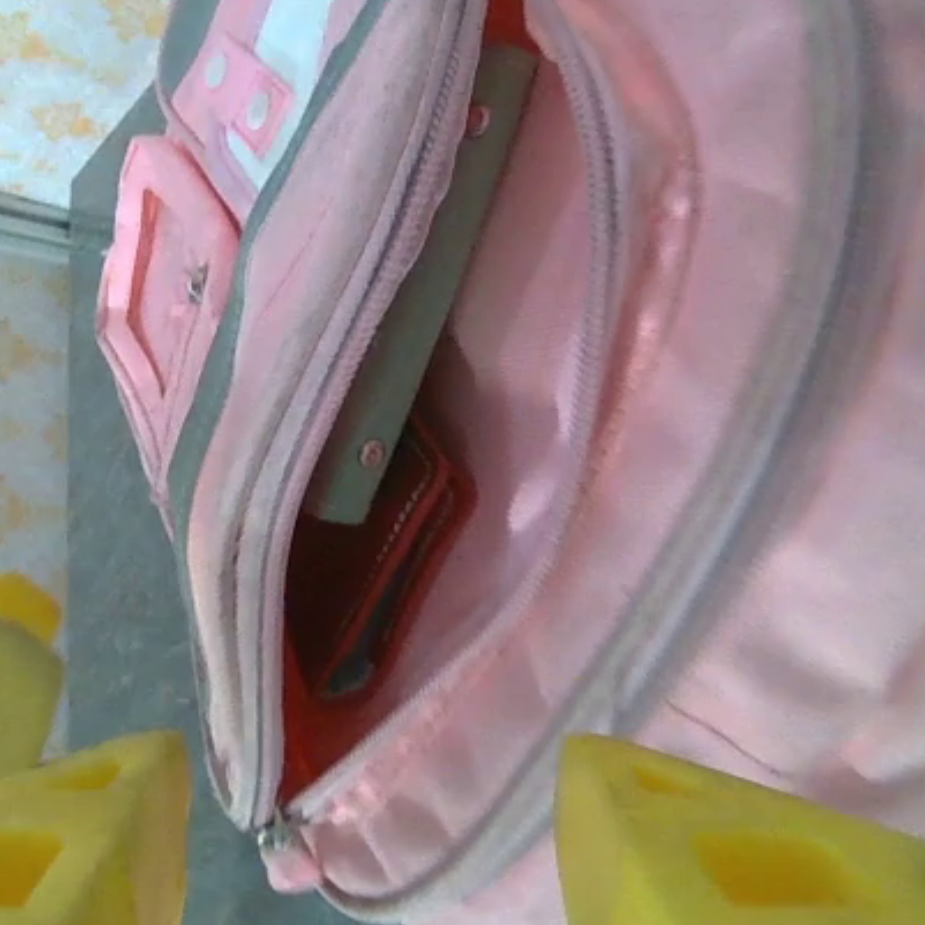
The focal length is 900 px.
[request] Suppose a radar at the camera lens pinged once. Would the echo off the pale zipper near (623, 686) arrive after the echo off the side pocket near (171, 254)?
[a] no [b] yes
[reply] a
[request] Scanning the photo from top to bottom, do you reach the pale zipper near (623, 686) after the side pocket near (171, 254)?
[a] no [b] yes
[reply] b
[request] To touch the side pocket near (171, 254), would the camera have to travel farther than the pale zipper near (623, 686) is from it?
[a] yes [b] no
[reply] a
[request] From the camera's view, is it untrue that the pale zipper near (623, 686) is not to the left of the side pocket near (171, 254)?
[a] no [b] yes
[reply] a
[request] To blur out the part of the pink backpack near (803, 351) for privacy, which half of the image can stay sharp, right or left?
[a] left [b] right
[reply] a
